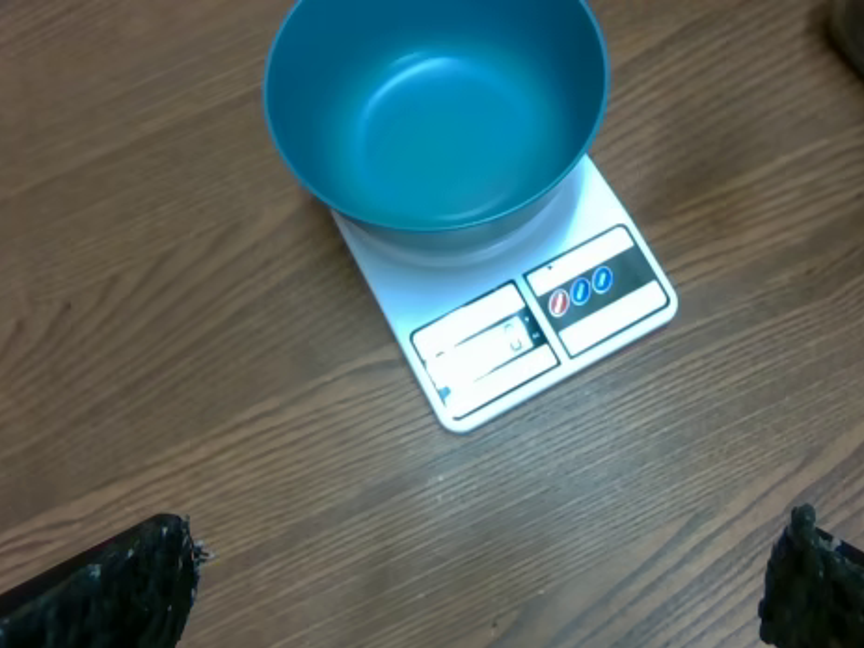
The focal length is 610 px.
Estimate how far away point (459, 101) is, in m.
0.359
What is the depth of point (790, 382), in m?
0.348
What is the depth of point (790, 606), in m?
0.090
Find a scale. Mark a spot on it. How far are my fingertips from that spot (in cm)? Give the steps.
Where the fingertips would meet: at (484, 550), depth ≈ 9.5 cm
Scale: at (514, 308), depth ≈ 34.4 cm
Ahead = object depth - fingertip depth = 34.4 - 9.5 = 24.9 cm
Right of the fingertips ≈ 1.5 cm
Down from the fingertips ≈ -5.0 cm
Straight-line distance = √(ahead² + right² + down²) = √(24.9² + 1.5² + (-5.0)²) = 25.4 cm
